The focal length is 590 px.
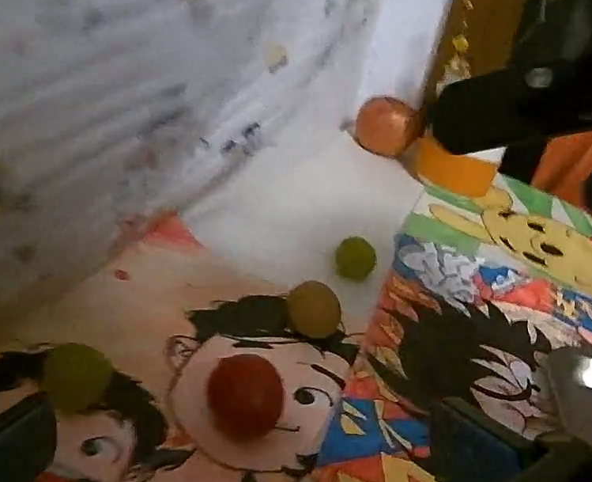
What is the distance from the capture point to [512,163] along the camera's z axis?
848 mm

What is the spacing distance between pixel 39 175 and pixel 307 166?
350mm

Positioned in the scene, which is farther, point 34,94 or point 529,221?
point 529,221

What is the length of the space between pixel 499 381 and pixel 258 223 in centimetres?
18.1

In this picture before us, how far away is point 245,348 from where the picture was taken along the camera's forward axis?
271 mm

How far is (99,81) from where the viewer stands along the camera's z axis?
18.0 centimetres

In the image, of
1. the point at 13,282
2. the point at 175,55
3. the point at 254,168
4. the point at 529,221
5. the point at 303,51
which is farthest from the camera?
the point at 529,221

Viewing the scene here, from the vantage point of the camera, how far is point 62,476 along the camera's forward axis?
17.7cm

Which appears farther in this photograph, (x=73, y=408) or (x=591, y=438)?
(x=591, y=438)

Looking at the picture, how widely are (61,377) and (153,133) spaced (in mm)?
102

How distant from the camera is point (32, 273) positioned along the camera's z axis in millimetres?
194

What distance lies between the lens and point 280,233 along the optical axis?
0.382 metres

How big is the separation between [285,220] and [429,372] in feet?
0.510

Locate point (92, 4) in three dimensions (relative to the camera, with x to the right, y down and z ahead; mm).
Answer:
(-60, -72, 160)

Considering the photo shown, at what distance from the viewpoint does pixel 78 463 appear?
0.185 meters

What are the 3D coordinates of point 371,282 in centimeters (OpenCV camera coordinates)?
(4.7, 2.5, 36.3)

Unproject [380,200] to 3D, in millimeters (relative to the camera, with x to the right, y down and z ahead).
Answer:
(71, -34, 490)

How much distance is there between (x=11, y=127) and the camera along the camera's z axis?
0.494 feet

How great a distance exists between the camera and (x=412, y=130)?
58.4 cm

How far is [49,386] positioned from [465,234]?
1.217 ft

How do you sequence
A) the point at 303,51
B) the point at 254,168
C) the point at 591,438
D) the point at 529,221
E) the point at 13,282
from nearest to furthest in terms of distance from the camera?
the point at 13,282
the point at 591,438
the point at 303,51
the point at 254,168
the point at 529,221

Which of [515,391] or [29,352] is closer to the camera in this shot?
[29,352]

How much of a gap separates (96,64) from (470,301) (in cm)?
29.1
